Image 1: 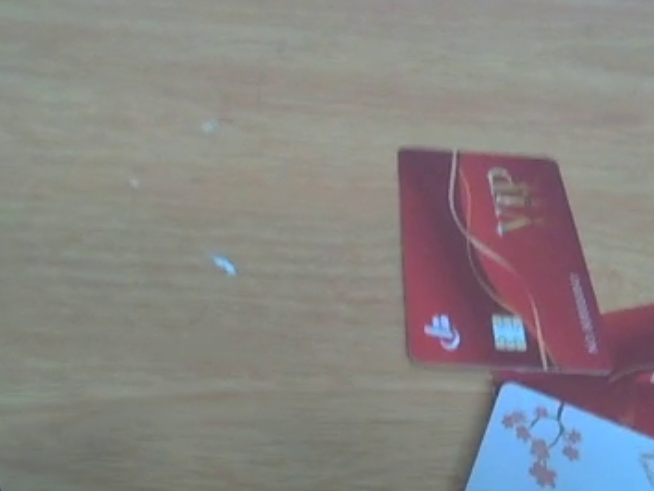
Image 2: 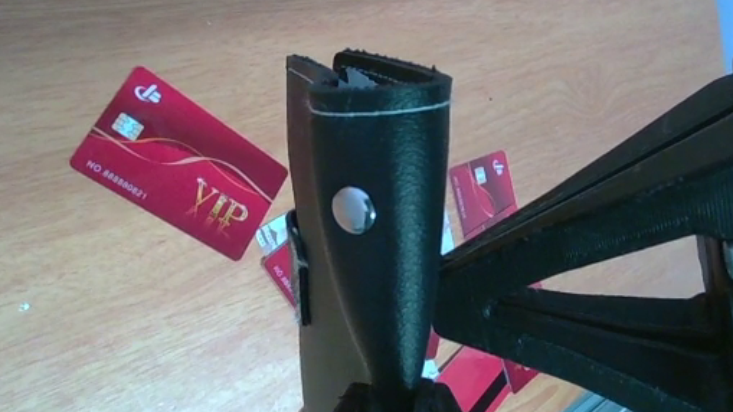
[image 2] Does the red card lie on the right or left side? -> left
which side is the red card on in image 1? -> right
